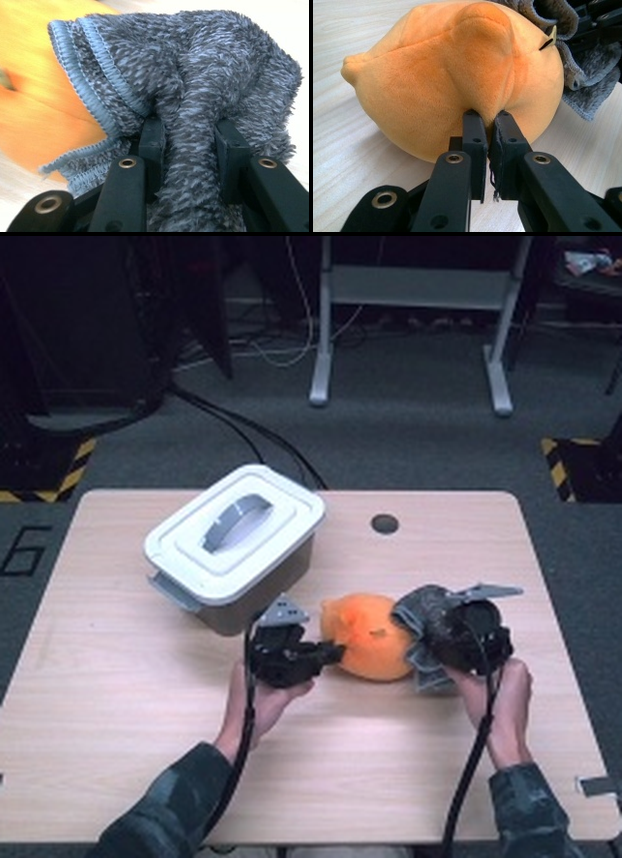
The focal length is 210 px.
- Checking: how far is the grey towel @ [194, 82] from my camera right now? Measure in centimetres. Round it. Tell me briefly.
- About 9 cm.
- Checking: how far is point [146, 73] from my camera right now? Measure in centimetres. Round it. Tell me briefly.
- About 8 cm.
- Checking: how far is point [243, 132] from my camera right now? Measure in centimetres. Round it. Tell me briefly.
- About 9 cm.
- Checking: how far is point [112, 104] from my camera right now? Measure in centimetres. Round it. Tell me briefly.
- About 9 cm.
- Checking: how far is point [188, 106] from my camera right now? Measure in centimetres. Round it. Tell me briefly.
- About 9 cm.
